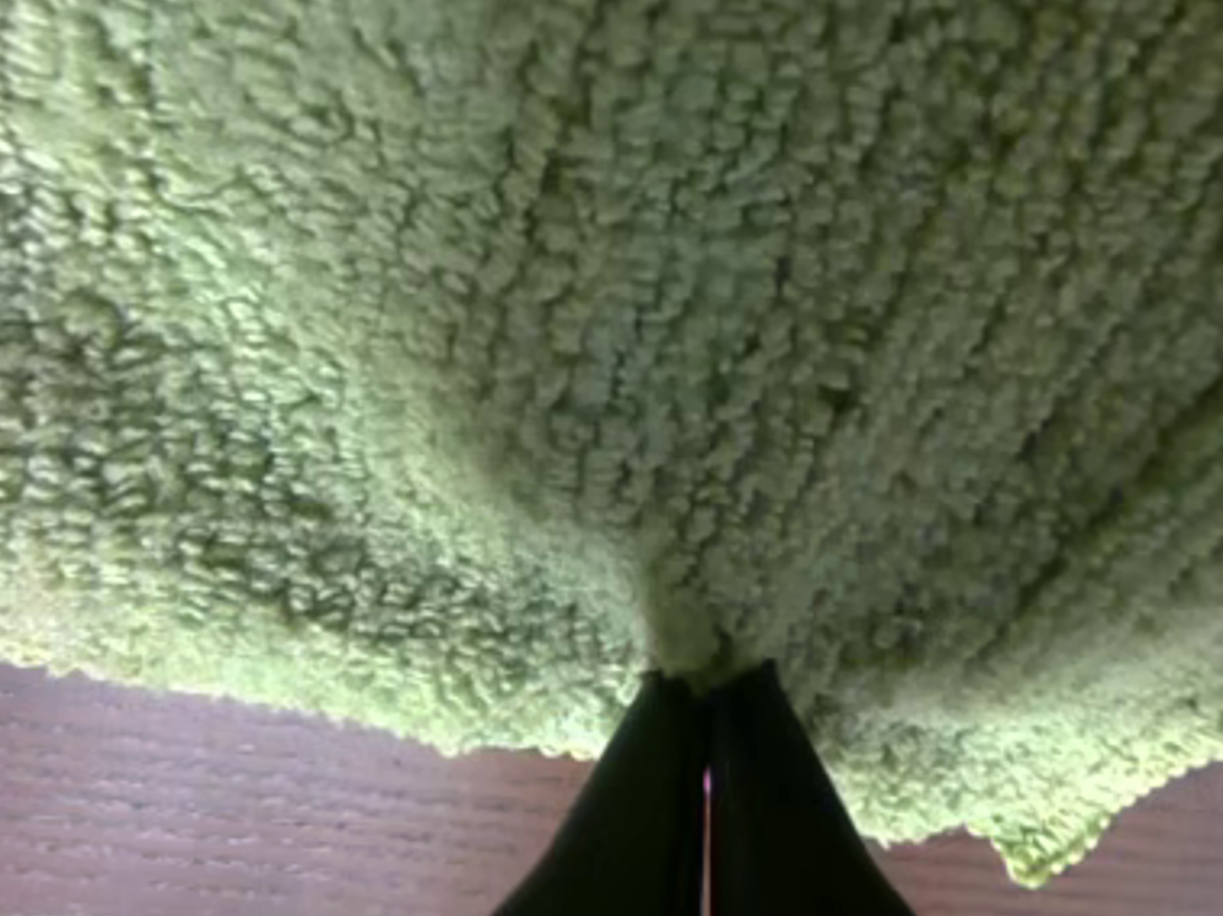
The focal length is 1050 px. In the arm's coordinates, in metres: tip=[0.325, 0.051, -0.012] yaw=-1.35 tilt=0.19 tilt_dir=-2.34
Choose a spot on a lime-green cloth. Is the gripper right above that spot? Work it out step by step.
Lime-green cloth: pixel (498, 237)
Going straight down, the gripper lands at: (691, 676)
Offset right in the picture ≈ -0.013 m
Offset up in the picture ≈ 0.048 m
Picture right, in the arm's axes = (cos(yaw), sin(yaw)) = (cos(-1.35), sin(-1.35)) = (0.219, -0.976)
Picture up, in the arm's axes = (-sin(yaw), cos(yaw)) = (0.976, 0.219)
Move = offset right × picture right + offset up × picture up = -0.013 × (0.219, -0.976) + 0.048 × (0.976, 0.219) = (0.044, 0.023) m
Target = tip + move = (0.325, 0.051) + (0.044, 0.023) = (0.369, 0.074) m
Length of the move = √(0.044² + 0.023²) = 0.050 m
Lined up (within 0.02 m)? 0.050 ≥ 0.02, so no
